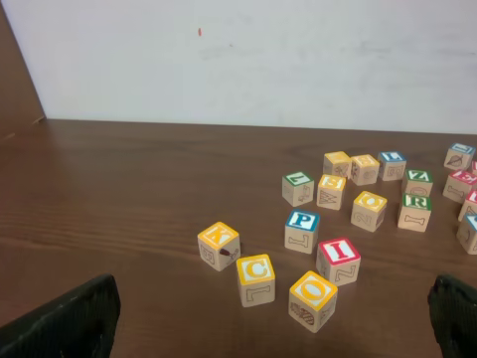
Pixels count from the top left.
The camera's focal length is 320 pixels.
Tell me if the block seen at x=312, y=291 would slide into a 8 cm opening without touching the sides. yes
